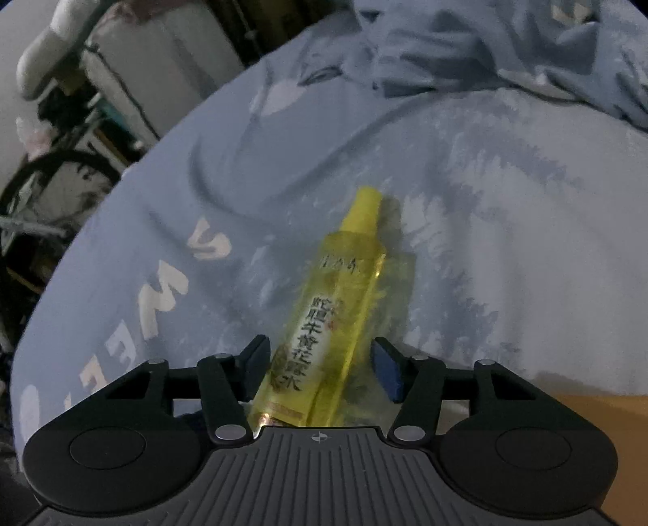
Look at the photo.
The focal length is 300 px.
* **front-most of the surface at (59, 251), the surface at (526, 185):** The surface at (526, 185).
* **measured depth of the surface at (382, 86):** 0.252 meters.
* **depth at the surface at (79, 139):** 0.777 meters.
